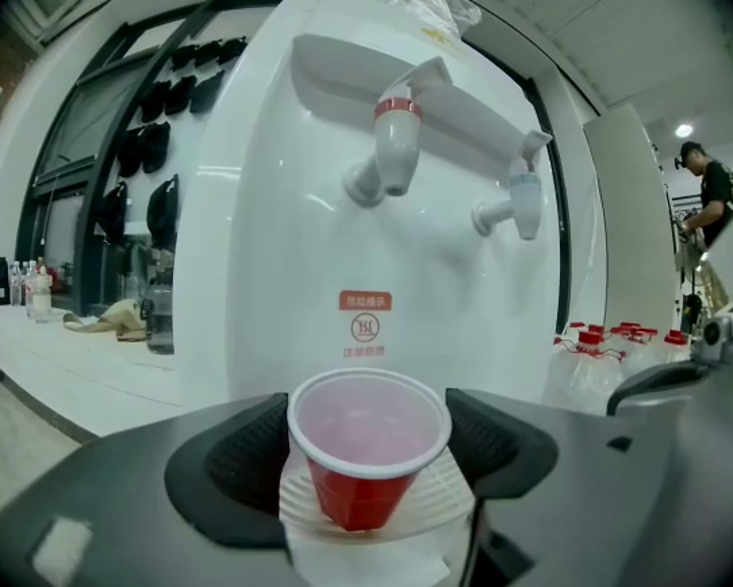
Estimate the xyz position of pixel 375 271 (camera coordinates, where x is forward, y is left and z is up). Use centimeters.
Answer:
(13.2, -0.6, 1.5)

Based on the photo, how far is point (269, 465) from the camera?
0.072m

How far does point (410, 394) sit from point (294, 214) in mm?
121

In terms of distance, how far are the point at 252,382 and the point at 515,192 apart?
211mm

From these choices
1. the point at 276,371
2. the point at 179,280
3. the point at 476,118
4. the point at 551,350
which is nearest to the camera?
the point at 179,280

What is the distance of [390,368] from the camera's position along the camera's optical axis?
0.452 ft

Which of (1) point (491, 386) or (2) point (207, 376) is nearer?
(2) point (207, 376)

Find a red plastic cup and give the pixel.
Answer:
(368, 453)

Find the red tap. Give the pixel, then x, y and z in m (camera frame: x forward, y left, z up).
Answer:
[392, 139], at (0.078, -0.012, 0.068)

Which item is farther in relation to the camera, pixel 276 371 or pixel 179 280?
pixel 276 371

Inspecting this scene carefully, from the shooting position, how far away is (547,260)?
162mm

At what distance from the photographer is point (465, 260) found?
0.520 feet

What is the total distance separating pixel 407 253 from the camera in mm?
140

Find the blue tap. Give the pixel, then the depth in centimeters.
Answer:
(515, 207), 12.3 centimeters

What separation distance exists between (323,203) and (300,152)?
0.119 ft

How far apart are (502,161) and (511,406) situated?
22.8 cm

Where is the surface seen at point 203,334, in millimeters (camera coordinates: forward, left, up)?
(74, 71, -18)

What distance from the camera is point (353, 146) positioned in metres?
0.123

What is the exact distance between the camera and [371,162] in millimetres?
105

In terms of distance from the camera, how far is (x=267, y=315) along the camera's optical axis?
0.104m
